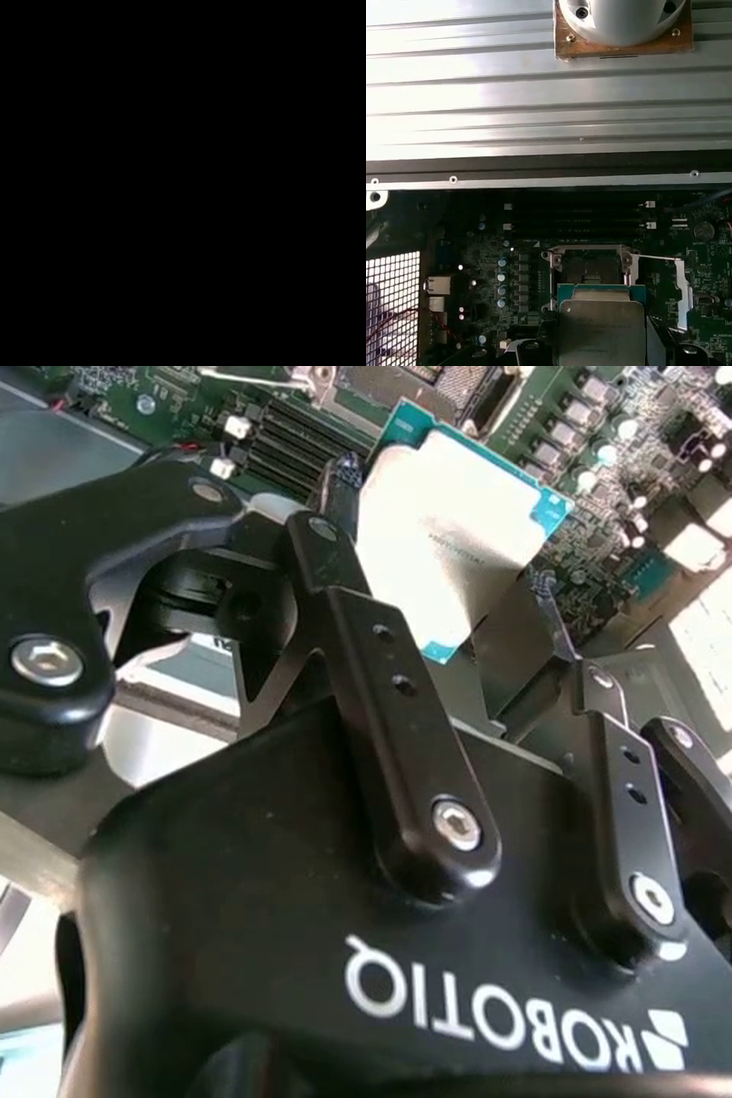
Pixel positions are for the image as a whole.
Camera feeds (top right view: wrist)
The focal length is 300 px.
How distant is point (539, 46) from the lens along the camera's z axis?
36.8 cm

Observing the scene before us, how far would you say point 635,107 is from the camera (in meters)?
0.34

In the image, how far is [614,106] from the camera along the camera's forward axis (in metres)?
0.35

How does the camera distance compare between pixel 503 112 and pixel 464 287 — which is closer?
pixel 464 287

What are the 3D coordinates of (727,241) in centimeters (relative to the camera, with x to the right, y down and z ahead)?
(17.9, 5.9, 29.3)

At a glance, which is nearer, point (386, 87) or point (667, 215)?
point (667, 215)

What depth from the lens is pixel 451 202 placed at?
33.5 cm

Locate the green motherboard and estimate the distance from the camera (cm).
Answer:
[487,258], 32.3 cm

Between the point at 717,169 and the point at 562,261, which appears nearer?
the point at 717,169

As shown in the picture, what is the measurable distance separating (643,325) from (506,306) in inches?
7.83

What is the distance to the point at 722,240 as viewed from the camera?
29.4 centimetres

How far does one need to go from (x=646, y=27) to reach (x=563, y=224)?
0.23 m

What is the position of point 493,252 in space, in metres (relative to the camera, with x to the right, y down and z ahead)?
(-0.059, 0.074, 0.323)

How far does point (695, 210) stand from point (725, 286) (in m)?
0.08

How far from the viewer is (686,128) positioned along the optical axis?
335 millimetres

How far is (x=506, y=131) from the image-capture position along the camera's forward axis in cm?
36.2

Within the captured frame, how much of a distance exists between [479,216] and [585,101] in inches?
7.00

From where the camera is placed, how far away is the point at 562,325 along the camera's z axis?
153 millimetres
